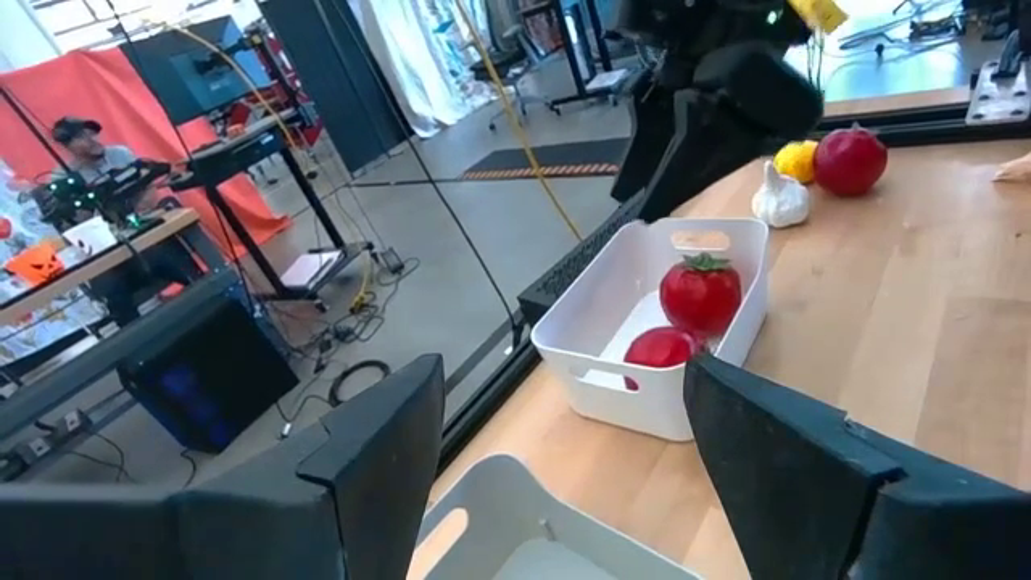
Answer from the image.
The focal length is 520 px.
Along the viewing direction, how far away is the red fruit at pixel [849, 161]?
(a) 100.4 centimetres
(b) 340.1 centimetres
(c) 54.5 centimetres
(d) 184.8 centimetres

(c) 54.5 centimetres

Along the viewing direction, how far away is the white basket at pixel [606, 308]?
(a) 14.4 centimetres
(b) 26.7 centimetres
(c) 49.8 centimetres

(c) 49.8 centimetres

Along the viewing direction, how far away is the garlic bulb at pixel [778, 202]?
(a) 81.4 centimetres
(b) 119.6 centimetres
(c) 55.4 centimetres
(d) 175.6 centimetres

(c) 55.4 centimetres

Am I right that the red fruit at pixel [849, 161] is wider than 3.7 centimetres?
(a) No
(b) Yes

(b) Yes

